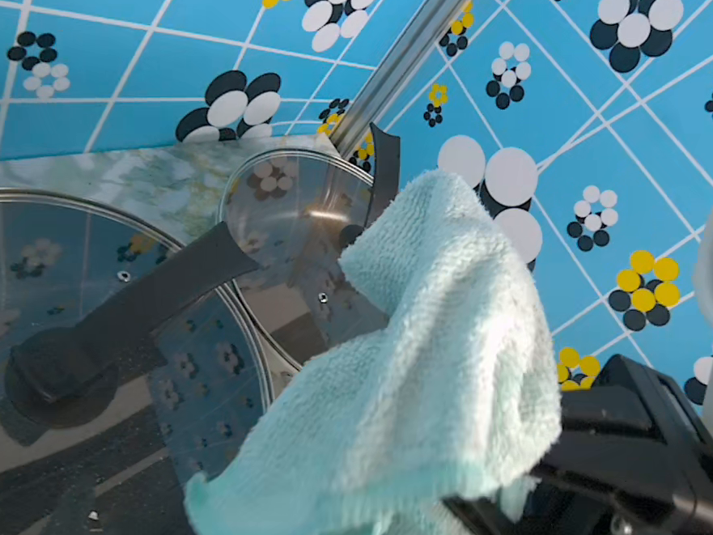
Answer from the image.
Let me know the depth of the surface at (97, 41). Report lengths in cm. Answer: 49.5 cm
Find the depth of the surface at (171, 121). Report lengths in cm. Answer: 64.9 cm
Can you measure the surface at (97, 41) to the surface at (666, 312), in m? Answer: 0.699 m
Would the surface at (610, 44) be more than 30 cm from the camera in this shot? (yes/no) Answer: yes
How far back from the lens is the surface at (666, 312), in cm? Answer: 67.9 cm
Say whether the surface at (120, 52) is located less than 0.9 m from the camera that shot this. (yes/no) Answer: yes
